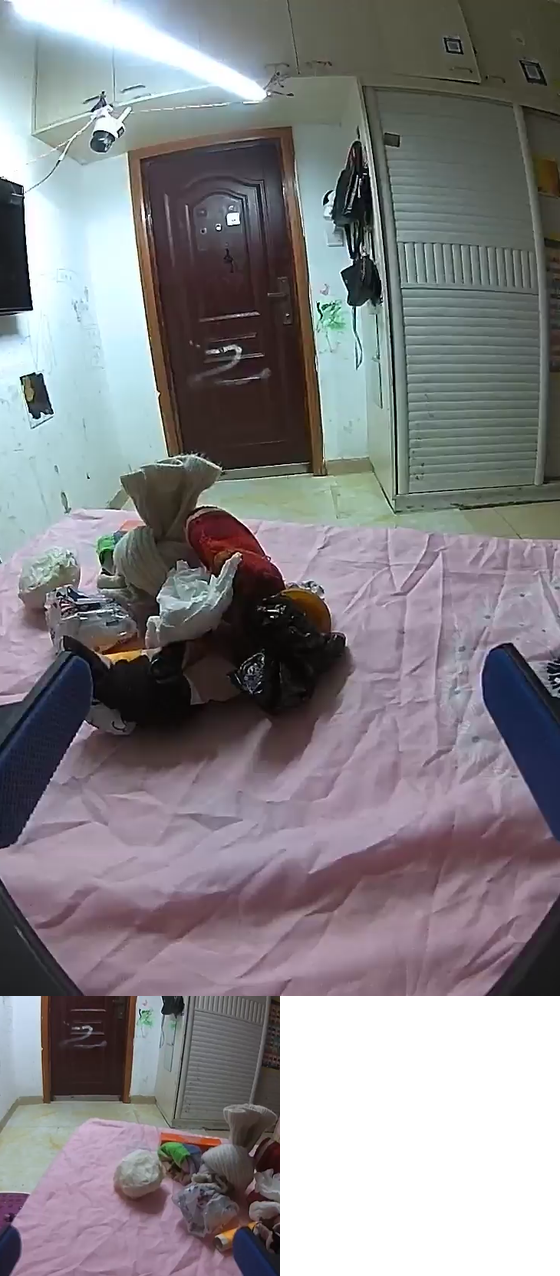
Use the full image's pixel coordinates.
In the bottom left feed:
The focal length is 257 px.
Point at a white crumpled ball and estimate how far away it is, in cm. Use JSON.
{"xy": [137, 1173], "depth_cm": 27.0}
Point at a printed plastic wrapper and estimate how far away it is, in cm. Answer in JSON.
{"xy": [202, 1207], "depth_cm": 23.4}
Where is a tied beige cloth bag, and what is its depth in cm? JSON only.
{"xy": [238, 1146], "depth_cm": 26.3}
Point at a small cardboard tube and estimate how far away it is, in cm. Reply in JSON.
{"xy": [224, 1241], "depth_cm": 21.5}
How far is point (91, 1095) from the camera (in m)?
2.615
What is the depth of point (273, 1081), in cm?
209.2
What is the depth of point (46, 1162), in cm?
164.9
